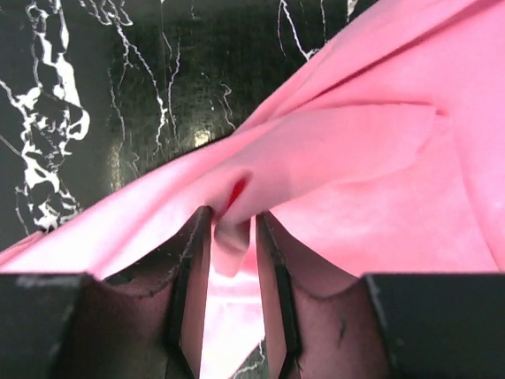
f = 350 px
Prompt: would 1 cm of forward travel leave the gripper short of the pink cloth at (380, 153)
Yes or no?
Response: Yes.

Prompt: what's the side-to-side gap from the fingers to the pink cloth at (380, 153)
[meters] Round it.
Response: Roughly 0.07 m right for the pink cloth at (380, 153).

